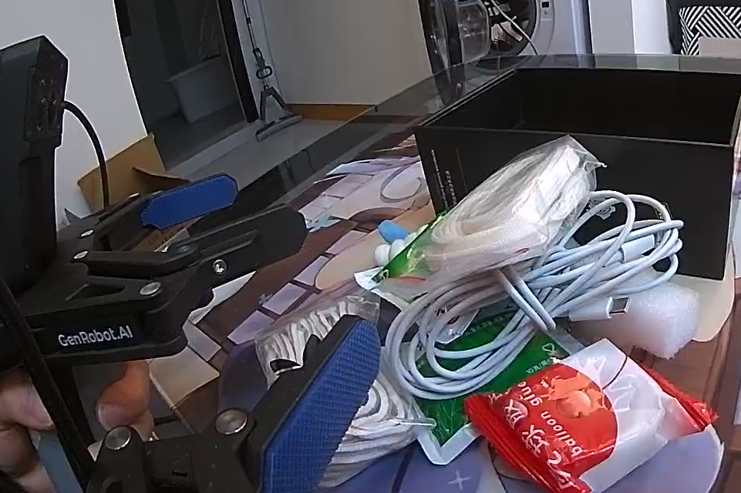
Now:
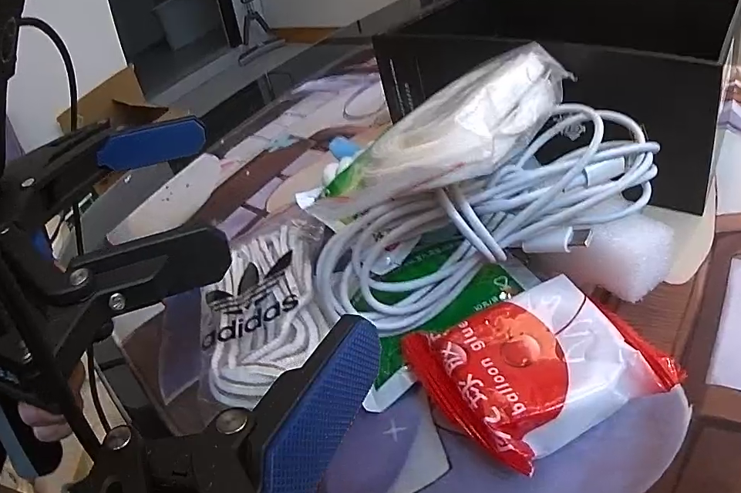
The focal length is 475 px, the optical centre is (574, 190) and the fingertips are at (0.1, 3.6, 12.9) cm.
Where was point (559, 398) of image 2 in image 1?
[610, 441]
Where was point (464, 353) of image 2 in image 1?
[525, 409]
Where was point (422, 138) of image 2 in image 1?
[480, 226]
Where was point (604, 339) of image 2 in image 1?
[645, 390]
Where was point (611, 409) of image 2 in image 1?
[653, 449]
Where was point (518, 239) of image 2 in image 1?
[566, 310]
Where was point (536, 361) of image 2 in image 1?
[587, 412]
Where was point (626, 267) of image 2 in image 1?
[659, 329]
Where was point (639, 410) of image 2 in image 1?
[678, 451]
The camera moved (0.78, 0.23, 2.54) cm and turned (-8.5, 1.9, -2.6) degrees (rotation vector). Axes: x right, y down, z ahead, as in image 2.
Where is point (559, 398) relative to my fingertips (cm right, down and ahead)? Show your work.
Same point in image 1: (610, 441)
Lens distortion: too large to triangulate
Depth ≈ 12.1 cm
Right of the camera ≈ -0.4 cm
Down from the camera ≈ 5.7 cm
Offset = (right, down, depth) - fingertips = (-0.4, 5.7, 12.1) - (0.1, 3.6, 12.9) = (-0.5, 2.1, -0.8) cm
Would the fingertips close on that exact spot? maybe
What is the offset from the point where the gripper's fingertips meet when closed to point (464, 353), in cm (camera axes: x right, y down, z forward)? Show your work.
Same point in image 1: (525, 409)
Lens distortion: large, but it mostly cancels out here
Without the rotation = (525, 409) rotated by (8.5, -1.9, 2.6) degrees = (504, 327)
Shift in x = 504 - 464 = 40 px
Pixels from centre = 504 - 574 = -70 px
Depth = (focal length · move right - pixels from centre · move ahead) / shift = (475 · 0.78 - (-70) · 2.54) / 40 = (370.5 - (-177.8)) / 40 = 548.3 / 40 = 13.7 cm
Right of the camera ≈ -3.4 cm
Down from the camera ≈ 5.0 cm
Offset = (right, down, depth) - fingertips = (-3.4, 5.0, 13.7) - (0.1, 3.6, 12.9) = (-3.5, 1.4, 0.8) cm
Would the fingertips close on that exact spot? maybe
